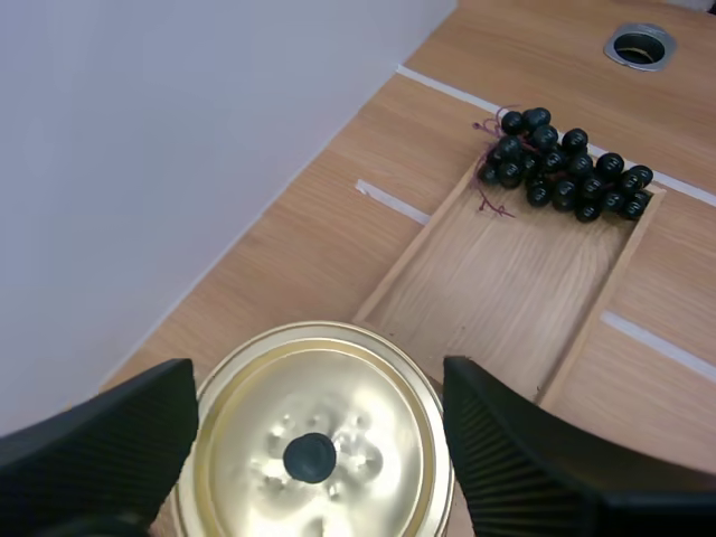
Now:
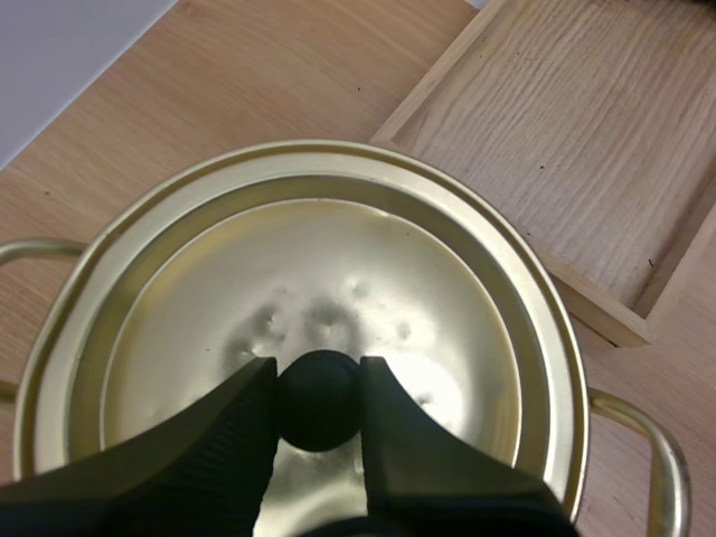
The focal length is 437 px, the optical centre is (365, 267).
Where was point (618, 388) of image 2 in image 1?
hidden
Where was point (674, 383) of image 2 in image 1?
hidden
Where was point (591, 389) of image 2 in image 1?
hidden
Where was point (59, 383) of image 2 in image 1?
hidden
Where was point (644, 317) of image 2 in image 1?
hidden
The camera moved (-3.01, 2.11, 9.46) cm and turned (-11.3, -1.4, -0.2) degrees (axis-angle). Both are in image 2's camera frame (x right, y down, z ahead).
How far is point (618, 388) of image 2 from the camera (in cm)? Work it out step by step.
Same point in image 1: hidden, so can't triangulate
Estimated depth ≈ 21.3 cm
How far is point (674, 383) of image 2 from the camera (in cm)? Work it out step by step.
Same point in image 1: hidden, so can't triangulate
Estimated depth ≈ 21.5 cm
